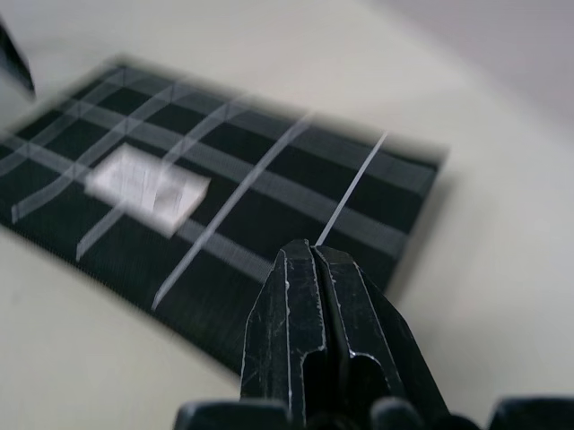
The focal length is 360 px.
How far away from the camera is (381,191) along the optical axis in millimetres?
145

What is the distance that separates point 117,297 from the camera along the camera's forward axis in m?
0.147

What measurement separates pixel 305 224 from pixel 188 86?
12.5 centimetres

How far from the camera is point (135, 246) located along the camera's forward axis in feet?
0.442

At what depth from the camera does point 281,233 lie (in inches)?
5.31

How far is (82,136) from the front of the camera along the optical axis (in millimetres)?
180

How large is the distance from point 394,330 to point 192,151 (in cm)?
13.0

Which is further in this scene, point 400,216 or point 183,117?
point 183,117

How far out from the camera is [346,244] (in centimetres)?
13.0

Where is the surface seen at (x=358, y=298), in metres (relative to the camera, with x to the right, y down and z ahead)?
(0.015, 0.016, 0.068)

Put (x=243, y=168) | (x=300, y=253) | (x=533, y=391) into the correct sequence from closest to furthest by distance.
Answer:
(x=300, y=253), (x=533, y=391), (x=243, y=168)

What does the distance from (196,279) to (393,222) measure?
0.248ft

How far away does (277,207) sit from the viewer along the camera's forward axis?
14.3 cm

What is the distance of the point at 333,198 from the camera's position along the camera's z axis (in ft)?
0.471

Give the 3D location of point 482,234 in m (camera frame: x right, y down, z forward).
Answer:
(0.087, 0.009, 0.153)

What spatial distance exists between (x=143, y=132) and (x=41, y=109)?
9.7cm

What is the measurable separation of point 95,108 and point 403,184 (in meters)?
0.167

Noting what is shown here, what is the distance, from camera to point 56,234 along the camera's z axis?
0.142 metres

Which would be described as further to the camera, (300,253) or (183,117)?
(183,117)

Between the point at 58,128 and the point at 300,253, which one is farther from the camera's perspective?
the point at 58,128

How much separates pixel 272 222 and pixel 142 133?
0.090 m

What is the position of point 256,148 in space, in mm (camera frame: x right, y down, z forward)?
(-12, -31, 166)

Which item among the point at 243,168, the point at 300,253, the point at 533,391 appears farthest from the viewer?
the point at 243,168
